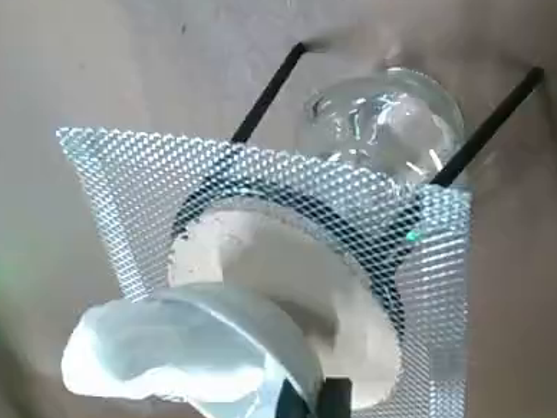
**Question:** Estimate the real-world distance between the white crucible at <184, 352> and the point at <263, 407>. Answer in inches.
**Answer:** About 1.2 in, straight-line.

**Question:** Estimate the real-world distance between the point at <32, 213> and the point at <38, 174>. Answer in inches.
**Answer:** About 2.0 in, straight-line.

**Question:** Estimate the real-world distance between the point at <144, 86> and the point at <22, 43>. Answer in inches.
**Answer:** About 3.7 in, straight-line.

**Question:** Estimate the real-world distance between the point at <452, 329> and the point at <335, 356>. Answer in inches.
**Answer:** About 1.4 in, straight-line.

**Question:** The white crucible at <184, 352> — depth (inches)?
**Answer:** Approximately 6.1 in.

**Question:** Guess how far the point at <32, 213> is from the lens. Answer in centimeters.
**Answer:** The point at <32, 213> sits about 48.2 cm away.

